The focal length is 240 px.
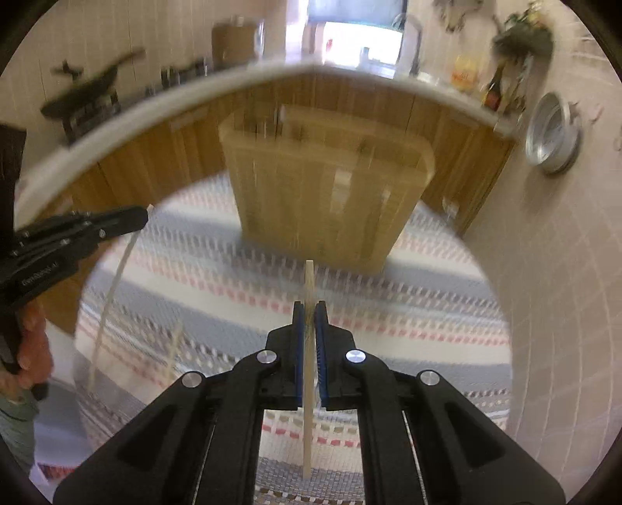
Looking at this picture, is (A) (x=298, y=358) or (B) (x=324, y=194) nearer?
(A) (x=298, y=358)

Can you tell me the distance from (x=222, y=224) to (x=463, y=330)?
33.6 cm

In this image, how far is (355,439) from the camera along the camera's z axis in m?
0.167

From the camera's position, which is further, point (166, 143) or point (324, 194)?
point (166, 143)

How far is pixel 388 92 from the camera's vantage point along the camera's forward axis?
0.869 m

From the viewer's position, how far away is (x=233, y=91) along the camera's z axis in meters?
0.643

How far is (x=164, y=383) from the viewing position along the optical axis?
18.0cm

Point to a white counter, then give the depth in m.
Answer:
(156, 105), 0.429 m

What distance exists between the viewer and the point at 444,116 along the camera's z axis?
81.4 cm

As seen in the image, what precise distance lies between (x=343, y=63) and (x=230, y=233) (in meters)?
1.111

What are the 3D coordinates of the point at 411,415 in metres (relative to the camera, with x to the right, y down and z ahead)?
(0.034, 0.055, 0.062)

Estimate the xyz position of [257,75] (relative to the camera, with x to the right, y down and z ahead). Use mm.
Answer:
(-192, -641, 677)

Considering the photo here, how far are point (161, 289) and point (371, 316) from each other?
0.796 feet

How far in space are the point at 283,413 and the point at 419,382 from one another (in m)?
0.166

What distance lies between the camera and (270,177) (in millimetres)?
193

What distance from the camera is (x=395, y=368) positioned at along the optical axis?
210 millimetres

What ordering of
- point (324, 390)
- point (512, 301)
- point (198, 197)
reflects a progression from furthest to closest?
point (512, 301) → point (198, 197) → point (324, 390)

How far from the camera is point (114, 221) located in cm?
12.2
